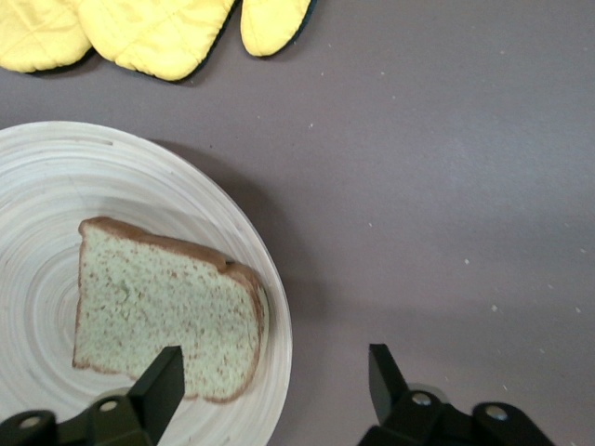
- Which is the more faraway one, the point at (165,419) or the point at (46,29)?
- The point at (46,29).
- Measure how far the point at (517,56) and the point at (99,229) are from each other. (in inches)
- Approximately 12.3 inches.
- From the camera, how far is the point at (432,252), in inches?
- Approximately 10.5 inches.
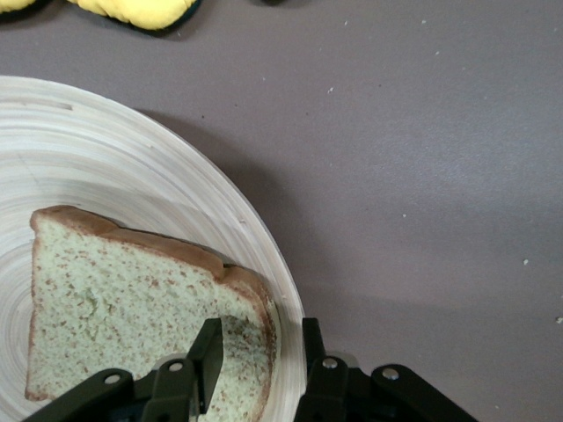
- Measure how far the point at (16,104) and the point at (56,384) are from each other. (in inches)
- Approximately 6.0 inches.
- From the camera, how far is the point at (301,89), in inches?
- Approximately 7.7 inches.
